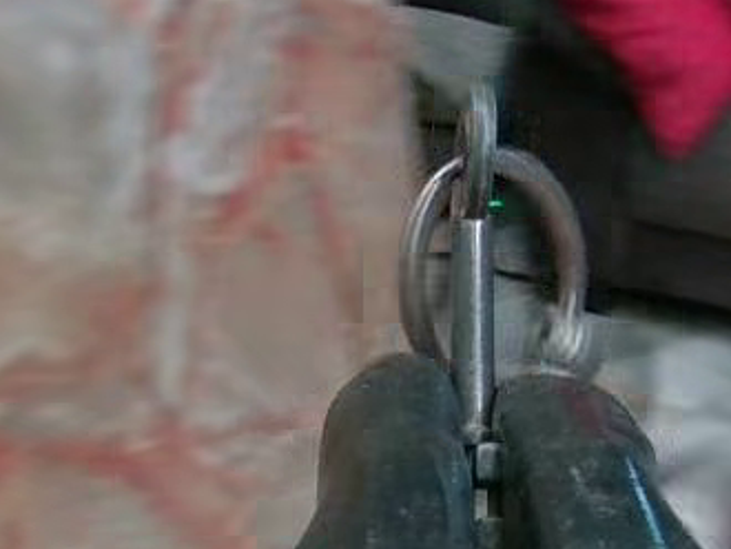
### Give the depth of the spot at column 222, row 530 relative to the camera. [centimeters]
The spot at column 222, row 530 sits about 66.6 centimeters away.

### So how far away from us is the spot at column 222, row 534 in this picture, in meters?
That's 0.667 meters.

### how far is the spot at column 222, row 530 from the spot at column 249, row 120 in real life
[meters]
That's roughly 0.302 meters.

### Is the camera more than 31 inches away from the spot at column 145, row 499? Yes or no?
No

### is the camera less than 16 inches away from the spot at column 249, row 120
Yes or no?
No

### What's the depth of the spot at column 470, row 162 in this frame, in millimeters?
Approximately 110 millimeters.

